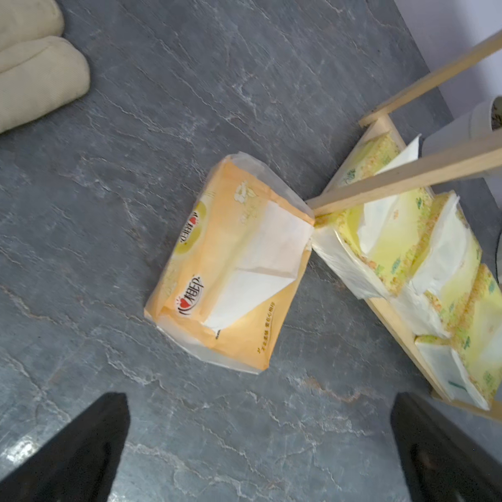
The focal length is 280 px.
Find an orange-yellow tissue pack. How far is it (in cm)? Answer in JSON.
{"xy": [222, 297], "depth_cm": 21.0}
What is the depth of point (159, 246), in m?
0.22
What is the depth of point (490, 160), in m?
0.14
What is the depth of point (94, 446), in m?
0.08
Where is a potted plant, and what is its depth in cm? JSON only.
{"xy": [495, 113], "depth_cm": 35.9}
